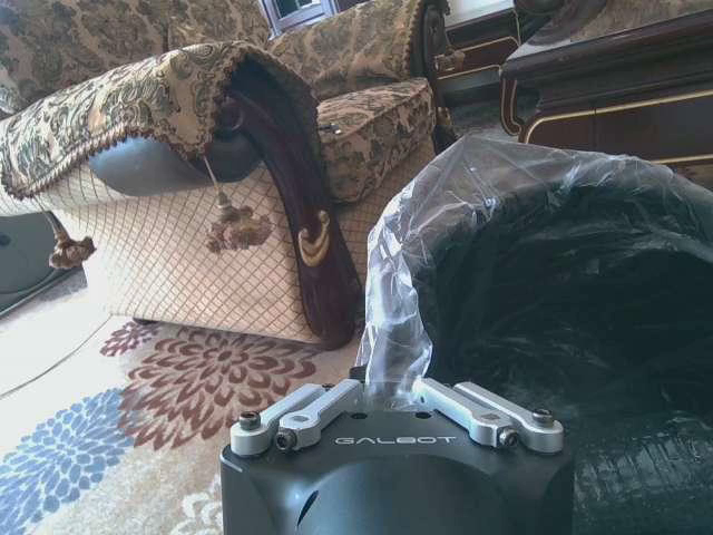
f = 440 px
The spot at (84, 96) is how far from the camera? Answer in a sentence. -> The spot at (84, 96) sits 29.1 inches from the camera.
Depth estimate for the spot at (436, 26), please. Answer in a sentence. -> The distance between the camera and the spot at (436, 26) comes out to 56.2 inches.
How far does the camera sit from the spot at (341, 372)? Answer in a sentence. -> The range from the camera to the spot at (341, 372) is 38.1 inches.
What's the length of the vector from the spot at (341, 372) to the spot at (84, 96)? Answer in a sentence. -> A string stretched from the spot at (341, 372) to the spot at (84, 96) would measure 28.0 inches.
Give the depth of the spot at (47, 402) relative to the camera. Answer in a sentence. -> Looking through the camera, the spot at (47, 402) is about 48.3 inches away.
